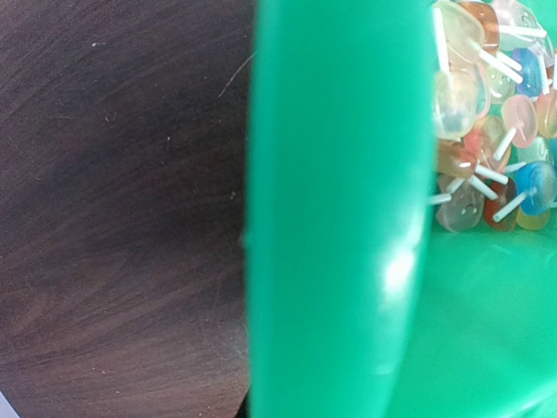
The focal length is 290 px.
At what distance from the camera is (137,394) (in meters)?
0.175

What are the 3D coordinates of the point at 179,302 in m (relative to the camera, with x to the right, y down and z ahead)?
(-0.065, 0.052, 0.168)

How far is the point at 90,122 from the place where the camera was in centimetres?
14.8

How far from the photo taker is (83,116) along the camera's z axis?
0.147m

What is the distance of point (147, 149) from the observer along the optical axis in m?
0.154

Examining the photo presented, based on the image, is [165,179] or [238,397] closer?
[165,179]

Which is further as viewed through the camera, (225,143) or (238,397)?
(238,397)

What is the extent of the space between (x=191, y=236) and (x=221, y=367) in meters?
0.091

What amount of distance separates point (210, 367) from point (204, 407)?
4.0cm

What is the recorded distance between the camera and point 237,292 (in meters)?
0.169

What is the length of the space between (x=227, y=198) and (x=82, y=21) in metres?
0.166

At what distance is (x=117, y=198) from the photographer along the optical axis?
156 millimetres

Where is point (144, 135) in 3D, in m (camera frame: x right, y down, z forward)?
(-0.082, -0.048, 0.153)

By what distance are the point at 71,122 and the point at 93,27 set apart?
0.221ft

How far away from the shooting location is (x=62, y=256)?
0.158 meters

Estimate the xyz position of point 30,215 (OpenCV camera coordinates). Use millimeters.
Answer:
(-180, -2, 152)

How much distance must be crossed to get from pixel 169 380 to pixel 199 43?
0.222m

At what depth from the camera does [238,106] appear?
15.5 cm

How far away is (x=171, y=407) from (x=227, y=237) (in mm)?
143

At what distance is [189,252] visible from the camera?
0.538ft

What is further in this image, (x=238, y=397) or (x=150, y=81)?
(x=238, y=397)
